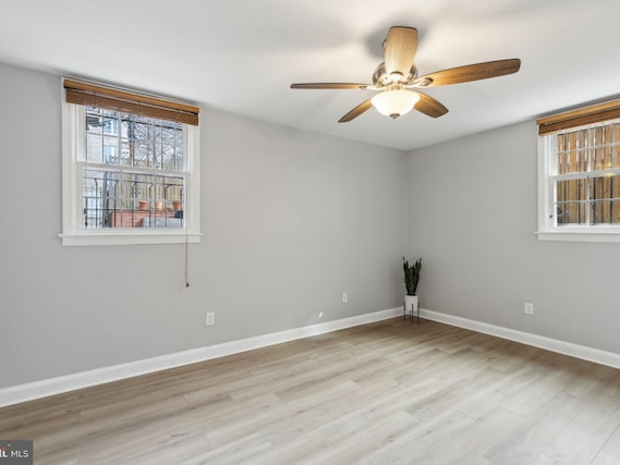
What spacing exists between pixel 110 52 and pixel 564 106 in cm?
375

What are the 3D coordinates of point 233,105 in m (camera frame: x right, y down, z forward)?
(-0.70, -1.17, 2.94)

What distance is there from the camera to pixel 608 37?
192 cm

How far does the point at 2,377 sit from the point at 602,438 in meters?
3.84

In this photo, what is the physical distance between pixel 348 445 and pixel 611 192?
10.5ft

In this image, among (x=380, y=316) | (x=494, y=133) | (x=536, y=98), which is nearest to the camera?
(x=536, y=98)

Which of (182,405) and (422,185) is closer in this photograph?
(182,405)

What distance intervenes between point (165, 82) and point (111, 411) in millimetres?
2411

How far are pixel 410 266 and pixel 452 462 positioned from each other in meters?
3.10

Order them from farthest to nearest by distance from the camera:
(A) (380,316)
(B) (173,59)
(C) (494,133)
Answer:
(A) (380,316) → (C) (494,133) → (B) (173,59)

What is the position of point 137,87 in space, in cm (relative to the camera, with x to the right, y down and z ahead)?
(-140, -117, 258)

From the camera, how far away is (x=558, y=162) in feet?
10.8

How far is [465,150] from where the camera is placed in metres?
3.94

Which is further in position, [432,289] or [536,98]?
[432,289]

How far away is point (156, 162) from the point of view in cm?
281

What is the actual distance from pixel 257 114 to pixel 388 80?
5.28ft

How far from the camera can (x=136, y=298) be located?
8.77 feet

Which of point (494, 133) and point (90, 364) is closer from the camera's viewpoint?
point (90, 364)

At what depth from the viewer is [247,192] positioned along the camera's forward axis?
10.7ft

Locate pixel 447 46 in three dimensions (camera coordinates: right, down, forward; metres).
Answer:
(0.86, -1.16, 2.01)

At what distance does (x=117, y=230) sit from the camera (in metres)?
2.61

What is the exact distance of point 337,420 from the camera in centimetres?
205

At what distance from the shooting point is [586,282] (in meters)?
3.02
